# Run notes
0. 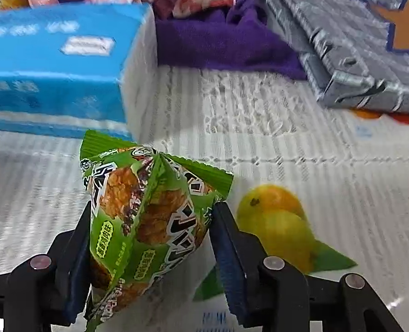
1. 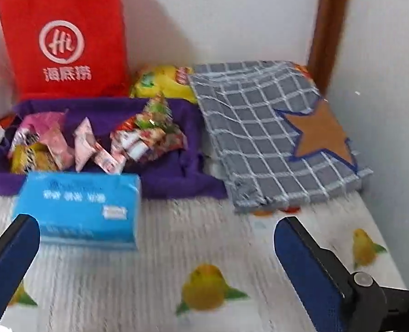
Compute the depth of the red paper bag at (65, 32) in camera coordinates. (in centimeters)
The red paper bag at (65, 32) sits about 40.0 cm away.

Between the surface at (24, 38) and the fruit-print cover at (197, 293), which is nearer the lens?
The fruit-print cover at (197, 293) is in front.

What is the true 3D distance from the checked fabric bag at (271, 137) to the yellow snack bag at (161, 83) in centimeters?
About 24.1 cm, straight-line.

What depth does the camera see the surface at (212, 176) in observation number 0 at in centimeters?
Approximately 11.8 cm.

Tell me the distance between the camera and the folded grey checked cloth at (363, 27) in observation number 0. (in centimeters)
It's 25.2 cm away.

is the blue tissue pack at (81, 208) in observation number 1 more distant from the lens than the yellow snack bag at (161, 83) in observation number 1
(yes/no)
No

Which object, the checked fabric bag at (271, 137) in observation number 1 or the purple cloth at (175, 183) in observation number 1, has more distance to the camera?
The checked fabric bag is more distant.

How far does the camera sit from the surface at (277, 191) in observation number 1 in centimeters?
It's roughly 39.0 cm from the lens.

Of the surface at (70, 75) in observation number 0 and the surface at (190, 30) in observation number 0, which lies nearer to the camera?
It looks like the surface at (70, 75) in observation number 0 is nearer.

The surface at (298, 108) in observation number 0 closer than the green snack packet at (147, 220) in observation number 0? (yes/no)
No

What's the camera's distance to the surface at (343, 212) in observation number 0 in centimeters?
The camera is 15.2 cm from the surface at (343, 212) in observation number 0.

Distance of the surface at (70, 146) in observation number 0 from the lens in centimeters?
16.2 cm or so.

